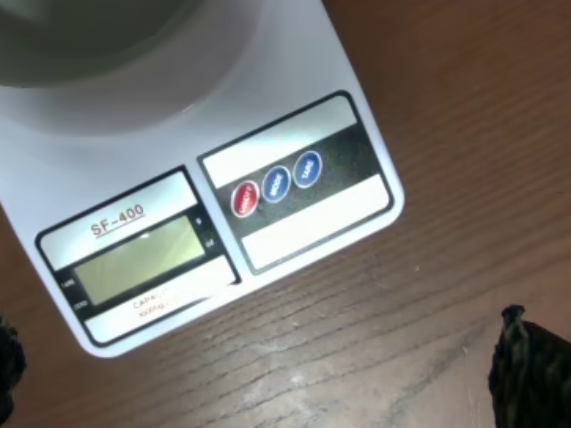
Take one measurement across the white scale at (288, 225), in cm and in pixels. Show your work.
Physical size ≈ 14.9 cm
Opposite edges: (8, 215), (341, 46)
Apparent size = sqrt((341 - 8)^2 + (215 - 46)^2) = 373 px
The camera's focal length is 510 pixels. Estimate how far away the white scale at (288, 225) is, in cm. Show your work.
Distance from the camera = focal length * physical size / apparent size = 510 * 14.9 / 373 = 20.4 cm
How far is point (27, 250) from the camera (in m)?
0.204
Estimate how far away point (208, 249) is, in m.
0.212
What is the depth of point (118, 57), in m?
0.164
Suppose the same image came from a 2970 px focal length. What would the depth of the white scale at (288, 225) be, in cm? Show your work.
Distance from the camera = focal length * physical size / apparent size = 2970 * 14.9 / 373 = 118.6 cm
